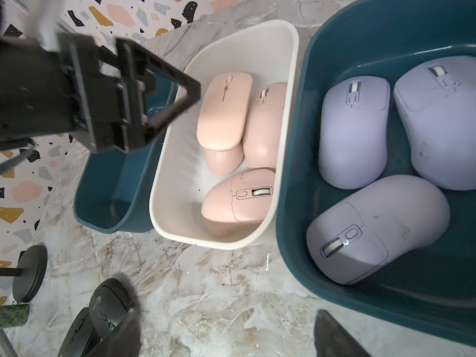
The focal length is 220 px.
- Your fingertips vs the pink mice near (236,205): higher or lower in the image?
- In the image, the fingertips appear lower than the pink mice near (236,205).
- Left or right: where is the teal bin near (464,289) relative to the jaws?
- Right!
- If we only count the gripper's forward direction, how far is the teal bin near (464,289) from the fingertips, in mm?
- Roughly 54 millimetres ahead of the tips.
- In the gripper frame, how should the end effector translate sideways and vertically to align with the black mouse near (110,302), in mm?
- Shift 167 millimetres left and 175 millimetres down.
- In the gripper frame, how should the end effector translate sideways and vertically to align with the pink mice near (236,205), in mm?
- Move the gripper 7 millimetres right and 26 millimetres down.
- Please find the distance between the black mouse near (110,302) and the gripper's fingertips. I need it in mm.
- 287 millimetres.
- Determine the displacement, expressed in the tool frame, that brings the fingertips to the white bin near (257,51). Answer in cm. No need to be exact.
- In the end effector's own frame, reaching the white bin near (257,51) takes a move of 4 centimetres right, 12 centimetres up and 27 centimetres forward.
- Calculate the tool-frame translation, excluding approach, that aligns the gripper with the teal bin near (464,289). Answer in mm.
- To line the gripper up with the teal bin near (464,289) in its own frame, it should move 170 millimetres right and 39 millimetres down.
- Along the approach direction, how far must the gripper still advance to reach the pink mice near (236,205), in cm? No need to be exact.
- Close to 15 centimetres.
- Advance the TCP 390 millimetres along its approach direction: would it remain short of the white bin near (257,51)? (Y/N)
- N
